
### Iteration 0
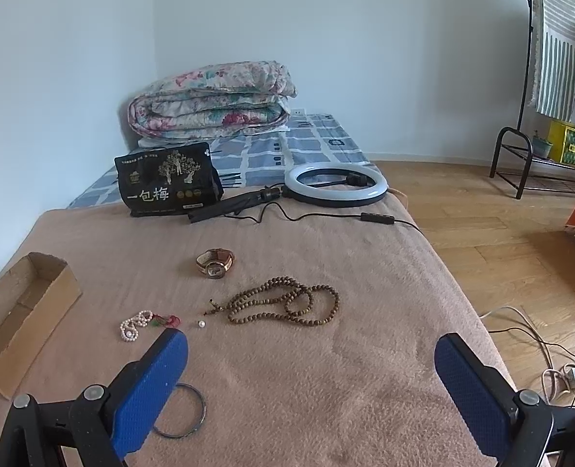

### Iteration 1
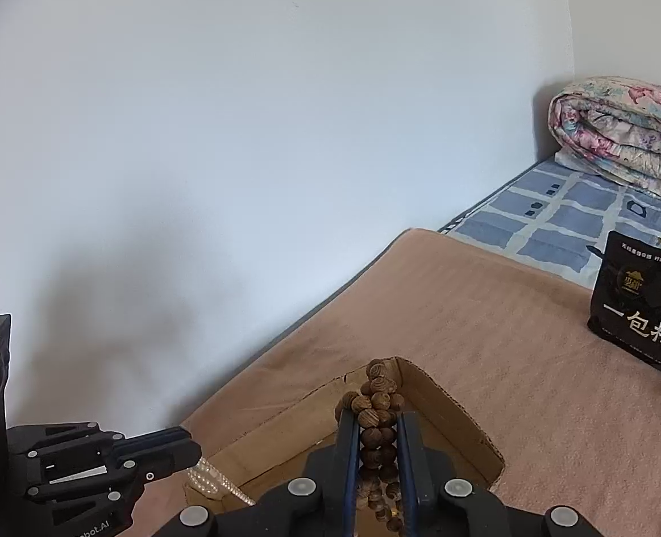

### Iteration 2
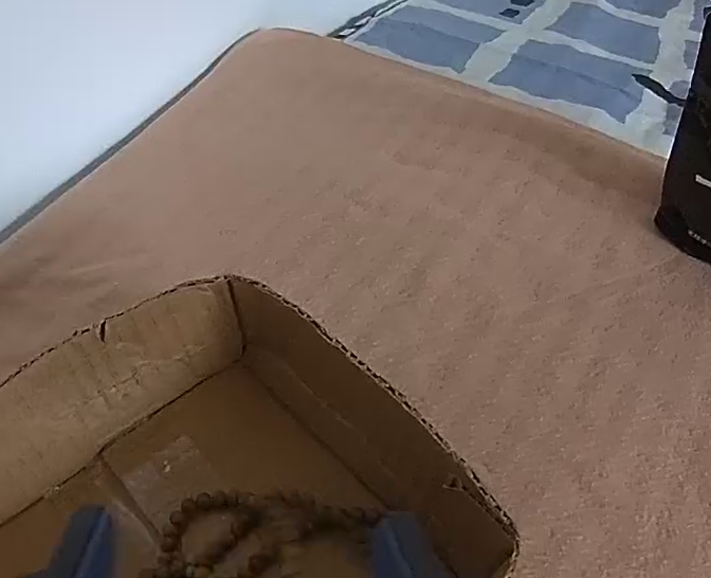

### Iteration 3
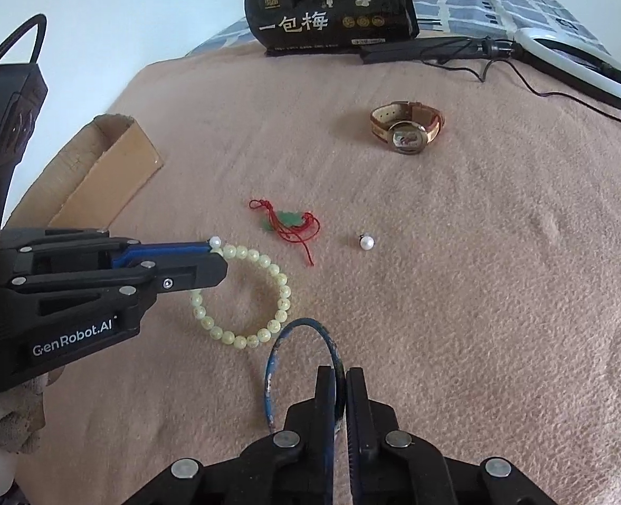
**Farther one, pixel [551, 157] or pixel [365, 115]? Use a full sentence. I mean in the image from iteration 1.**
Given pixel [551, 157] and pixel [365, 115], the farther one from the lens is pixel [551, 157].

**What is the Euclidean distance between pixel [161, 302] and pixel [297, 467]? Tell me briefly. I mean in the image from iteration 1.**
Straight-line distance, pixel [161, 302] to pixel [297, 467]: 9.7 in.

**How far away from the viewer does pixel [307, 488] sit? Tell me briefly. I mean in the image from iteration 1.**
Pixel [307, 488] lies at roughly 2.7 in from the camera.

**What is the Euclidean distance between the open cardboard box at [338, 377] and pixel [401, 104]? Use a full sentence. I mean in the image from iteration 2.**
Pixel [401, 104] lies at a distance from the open cardboard box at [338, 377] of about 11.1 in.

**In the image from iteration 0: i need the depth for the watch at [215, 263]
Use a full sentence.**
The z-distance from the camera to the watch at [215, 263] is 18.0 in.

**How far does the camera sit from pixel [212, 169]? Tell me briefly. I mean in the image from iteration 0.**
Pixel [212, 169] has a depth from the camera of 23.8 in.

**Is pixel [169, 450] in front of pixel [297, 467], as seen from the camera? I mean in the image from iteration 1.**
yes

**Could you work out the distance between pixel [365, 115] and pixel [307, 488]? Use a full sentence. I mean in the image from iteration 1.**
Pixel [307, 488] lies at a distance from pixel [365, 115] of about 20.2 in.

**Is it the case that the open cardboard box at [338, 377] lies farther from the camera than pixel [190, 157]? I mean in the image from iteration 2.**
no

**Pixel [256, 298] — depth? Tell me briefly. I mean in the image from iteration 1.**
The distance from the camera to pixel [256, 298] is 18.5 in.

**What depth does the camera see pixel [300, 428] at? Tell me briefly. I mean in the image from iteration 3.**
The distance from the camera to pixel [300, 428] is 3.1 in.

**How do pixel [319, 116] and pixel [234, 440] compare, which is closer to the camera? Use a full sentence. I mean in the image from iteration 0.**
Out of pixel [319, 116] and pixel [234, 440], closest to the camera is pixel [234, 440].

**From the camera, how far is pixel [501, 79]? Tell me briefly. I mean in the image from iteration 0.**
Along the camera's viewing axis, pixel [501, 79] is 57.5 in out.

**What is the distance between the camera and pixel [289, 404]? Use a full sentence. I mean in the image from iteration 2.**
The distance between the camera and pixel [289, 404] comes out to 11.1 in.

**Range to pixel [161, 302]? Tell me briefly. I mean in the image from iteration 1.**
Pixel [161, 302] sits 15.1 in from the camera.

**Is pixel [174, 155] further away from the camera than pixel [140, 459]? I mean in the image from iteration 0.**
yes

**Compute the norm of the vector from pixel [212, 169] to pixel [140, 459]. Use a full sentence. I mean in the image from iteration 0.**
The actual distance between pixel [212, 169] and pixel [140, 459] is close to 21.0 in.

